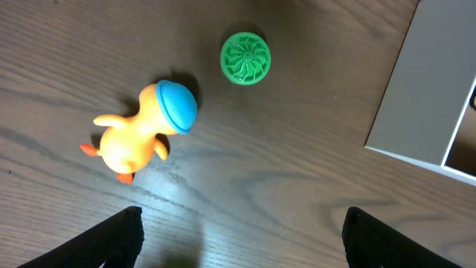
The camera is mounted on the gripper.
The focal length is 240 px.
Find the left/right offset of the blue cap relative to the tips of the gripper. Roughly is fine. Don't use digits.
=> Six centimetres to the left
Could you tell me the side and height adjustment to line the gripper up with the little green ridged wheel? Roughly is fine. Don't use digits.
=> One centimetre to the right / four centimetres up
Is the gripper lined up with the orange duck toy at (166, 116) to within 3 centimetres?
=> No
